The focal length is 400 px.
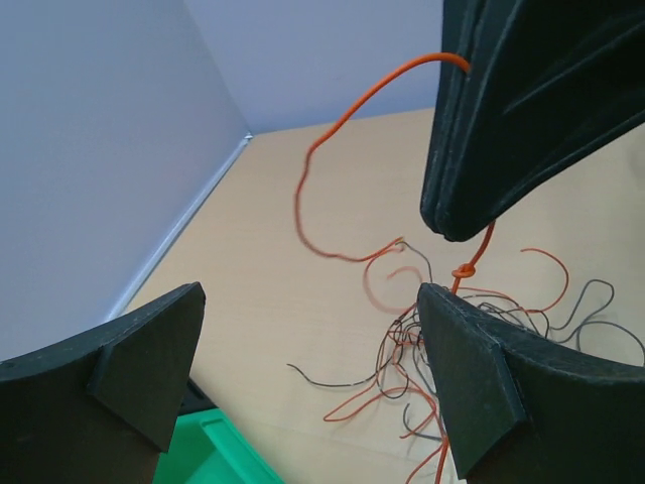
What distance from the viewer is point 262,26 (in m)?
0.749

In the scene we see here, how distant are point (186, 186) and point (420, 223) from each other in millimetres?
475

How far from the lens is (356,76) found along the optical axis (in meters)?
0.758

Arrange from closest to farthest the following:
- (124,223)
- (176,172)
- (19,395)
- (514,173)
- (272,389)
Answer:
(19,395) → (514,173) → (272,389) → (124,223) → (176,172)

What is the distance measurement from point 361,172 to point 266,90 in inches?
13.54

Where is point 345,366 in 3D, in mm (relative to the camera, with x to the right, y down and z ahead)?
(21, 125, 416)

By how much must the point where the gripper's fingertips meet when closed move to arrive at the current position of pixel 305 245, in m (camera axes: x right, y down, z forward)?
(-0.023, -0.019, 0.426)

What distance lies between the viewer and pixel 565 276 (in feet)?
1.317

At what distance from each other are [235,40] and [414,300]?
65.0 centimetres

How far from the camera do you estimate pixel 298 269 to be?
1.789 ft

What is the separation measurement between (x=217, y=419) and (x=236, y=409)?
4.5 centimetres

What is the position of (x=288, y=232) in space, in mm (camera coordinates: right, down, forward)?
(-57, -24, 611)

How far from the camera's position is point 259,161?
81.2 centimetres

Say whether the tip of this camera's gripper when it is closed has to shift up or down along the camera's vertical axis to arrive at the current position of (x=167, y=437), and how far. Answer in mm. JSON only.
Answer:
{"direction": "down", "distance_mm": 39}

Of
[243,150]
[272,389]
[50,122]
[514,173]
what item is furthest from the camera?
[243,150]

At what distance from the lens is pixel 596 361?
7.4cm

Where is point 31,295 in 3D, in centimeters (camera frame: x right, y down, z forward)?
(-39.6, 6.5, 52.6)

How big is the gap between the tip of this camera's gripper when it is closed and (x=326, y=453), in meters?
0.273

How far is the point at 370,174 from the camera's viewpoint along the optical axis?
0.642m

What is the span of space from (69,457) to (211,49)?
2.928 feet

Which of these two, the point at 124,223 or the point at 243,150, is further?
the point at 243,150

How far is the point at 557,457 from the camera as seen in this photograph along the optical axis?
2.53 inches

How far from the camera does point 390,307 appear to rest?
449 millimetres

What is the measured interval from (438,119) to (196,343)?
11.2 centimetres

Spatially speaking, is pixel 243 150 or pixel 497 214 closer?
pixel 497 214

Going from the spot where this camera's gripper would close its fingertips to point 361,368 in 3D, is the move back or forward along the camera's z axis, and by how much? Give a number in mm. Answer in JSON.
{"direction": "forward", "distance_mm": 258}

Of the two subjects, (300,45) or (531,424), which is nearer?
(531,424)
